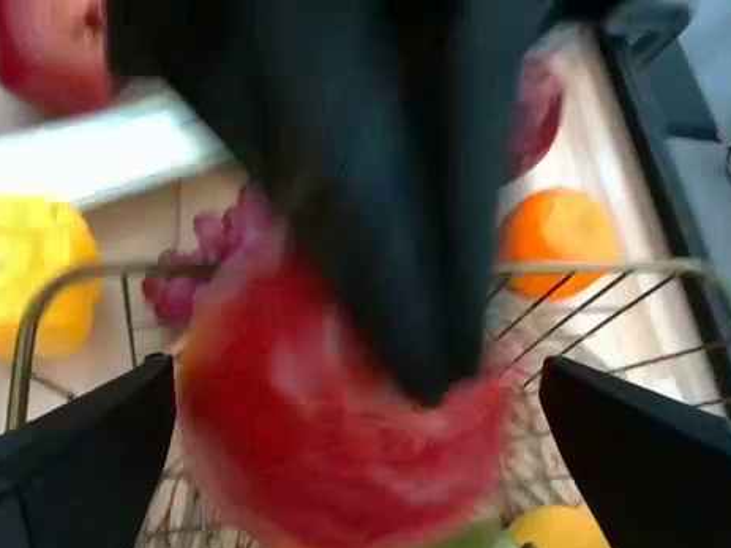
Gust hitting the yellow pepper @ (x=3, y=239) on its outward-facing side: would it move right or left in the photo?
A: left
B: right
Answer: B
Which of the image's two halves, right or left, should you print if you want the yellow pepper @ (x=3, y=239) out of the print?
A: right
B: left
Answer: A
